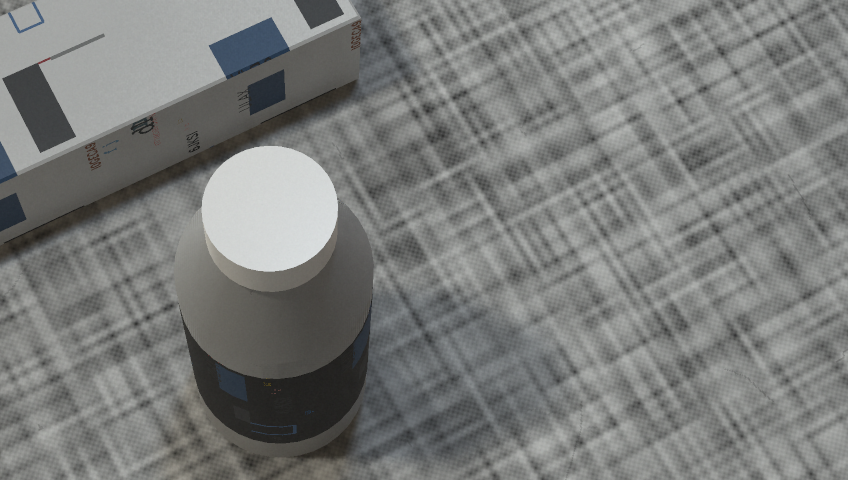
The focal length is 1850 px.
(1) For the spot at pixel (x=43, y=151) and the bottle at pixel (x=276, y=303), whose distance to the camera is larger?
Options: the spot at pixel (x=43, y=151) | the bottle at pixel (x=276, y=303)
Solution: the spot at pixel (x=43, y=151)
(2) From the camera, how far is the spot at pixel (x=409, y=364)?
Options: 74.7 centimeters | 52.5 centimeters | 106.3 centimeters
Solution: 52.5 centimeters
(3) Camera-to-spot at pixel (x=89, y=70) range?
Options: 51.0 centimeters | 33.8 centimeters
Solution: 51.0 centimeters
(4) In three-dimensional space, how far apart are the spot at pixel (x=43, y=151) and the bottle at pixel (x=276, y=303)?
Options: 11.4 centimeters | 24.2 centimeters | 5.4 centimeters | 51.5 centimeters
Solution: 11.4 centimeters
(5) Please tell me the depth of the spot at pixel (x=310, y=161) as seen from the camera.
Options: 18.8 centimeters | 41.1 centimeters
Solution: 41.1 centimeters
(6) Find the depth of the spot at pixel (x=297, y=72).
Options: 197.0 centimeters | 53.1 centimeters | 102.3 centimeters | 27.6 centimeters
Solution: 53.1 centimeters
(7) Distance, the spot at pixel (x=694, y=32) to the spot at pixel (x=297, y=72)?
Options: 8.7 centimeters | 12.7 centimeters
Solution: 12.7 centimeters
